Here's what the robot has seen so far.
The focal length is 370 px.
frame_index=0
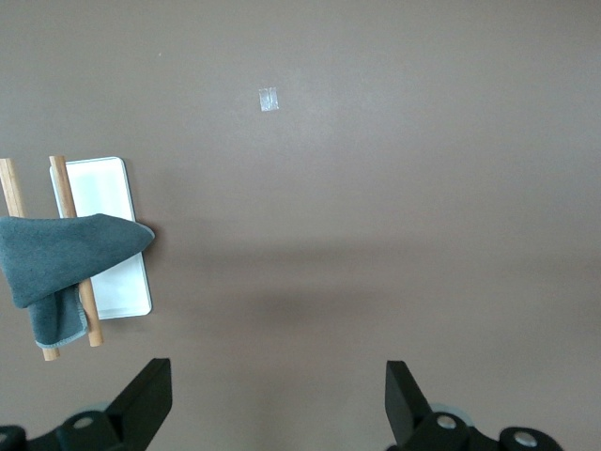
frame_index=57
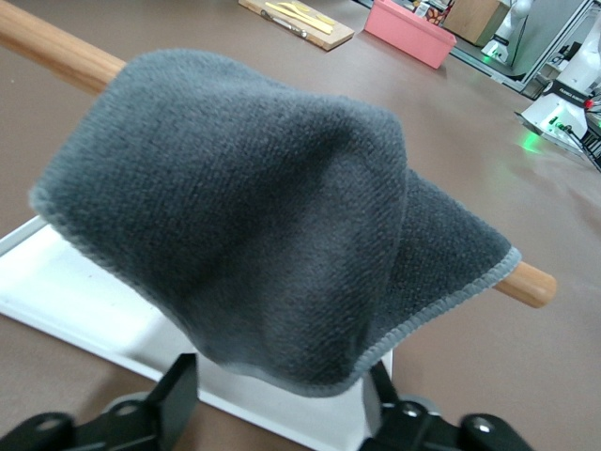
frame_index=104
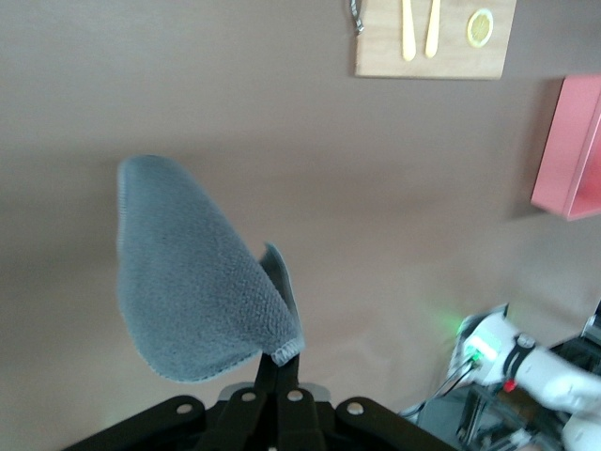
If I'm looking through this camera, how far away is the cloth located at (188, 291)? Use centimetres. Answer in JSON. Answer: {"answer_cm": 16.8}
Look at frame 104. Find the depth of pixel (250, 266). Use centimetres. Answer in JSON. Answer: {"answer_cm": 17.0}
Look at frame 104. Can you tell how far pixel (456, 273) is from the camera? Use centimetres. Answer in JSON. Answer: {"answer_cm": 89.1}
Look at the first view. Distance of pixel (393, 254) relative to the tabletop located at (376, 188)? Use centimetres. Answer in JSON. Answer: {"answer_cm": 10.1}
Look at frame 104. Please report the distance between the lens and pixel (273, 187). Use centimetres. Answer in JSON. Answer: {"answer_cm": 59.1}
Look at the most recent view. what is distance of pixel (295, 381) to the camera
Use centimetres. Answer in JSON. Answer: {"answer_cm": 13.2}
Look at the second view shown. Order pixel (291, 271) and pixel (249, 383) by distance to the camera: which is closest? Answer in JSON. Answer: {"answer": "pixel (291, 271)"}
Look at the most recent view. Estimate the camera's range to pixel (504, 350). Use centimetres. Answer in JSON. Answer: {"answer_cm": 93.2}
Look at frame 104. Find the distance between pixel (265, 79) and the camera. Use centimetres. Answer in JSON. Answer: {"answer_cm": 52.2}
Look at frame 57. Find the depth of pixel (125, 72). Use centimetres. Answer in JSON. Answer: {"answer_cm": 10.7}
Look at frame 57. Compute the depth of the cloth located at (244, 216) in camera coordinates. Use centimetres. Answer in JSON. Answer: {"answer_cm": 10.9}
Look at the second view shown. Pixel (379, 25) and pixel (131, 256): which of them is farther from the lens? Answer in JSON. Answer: {"answer": "pixel (379, 25)"}
